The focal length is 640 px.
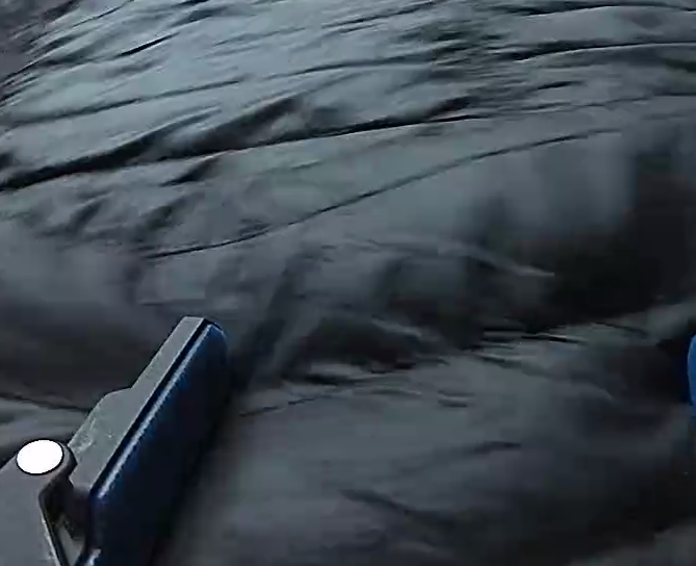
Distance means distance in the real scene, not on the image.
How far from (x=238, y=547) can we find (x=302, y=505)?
0.49 inches

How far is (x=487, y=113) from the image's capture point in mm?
199

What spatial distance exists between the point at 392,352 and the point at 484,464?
4.0cm

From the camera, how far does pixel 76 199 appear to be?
17.9 cm

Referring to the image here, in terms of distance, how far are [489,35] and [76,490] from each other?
0.232 meters

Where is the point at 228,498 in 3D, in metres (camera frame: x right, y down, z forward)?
(-0.020, 0.036, 0.100)

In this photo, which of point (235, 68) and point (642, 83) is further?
point (235, 68)

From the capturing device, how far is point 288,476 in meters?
0.103

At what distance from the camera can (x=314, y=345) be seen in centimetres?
13.3

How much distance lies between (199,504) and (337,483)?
0.075 ft

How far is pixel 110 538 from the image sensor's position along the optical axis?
0.074 metres

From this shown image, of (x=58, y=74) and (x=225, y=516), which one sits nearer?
(x=225, y=516)

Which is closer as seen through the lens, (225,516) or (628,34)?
(225,516)

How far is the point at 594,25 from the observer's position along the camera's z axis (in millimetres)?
248

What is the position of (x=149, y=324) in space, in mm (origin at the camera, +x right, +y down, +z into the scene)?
(-45, 10, 140)

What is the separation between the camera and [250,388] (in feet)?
0.403

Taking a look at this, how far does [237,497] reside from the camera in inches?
3.94
